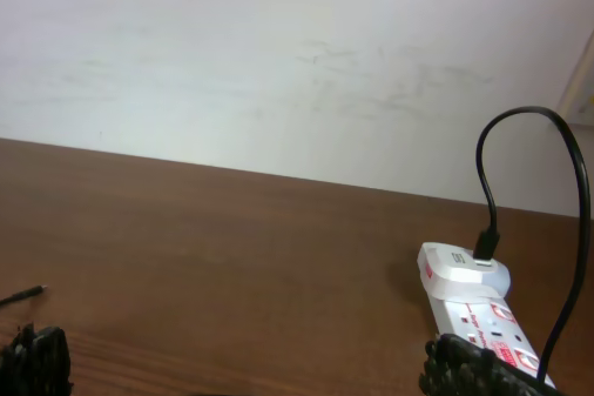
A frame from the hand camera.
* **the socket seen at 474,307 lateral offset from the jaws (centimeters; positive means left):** -19.5
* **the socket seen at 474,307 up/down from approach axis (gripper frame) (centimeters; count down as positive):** 14.6
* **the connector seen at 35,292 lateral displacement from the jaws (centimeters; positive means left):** 20.0
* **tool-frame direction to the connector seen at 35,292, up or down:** down
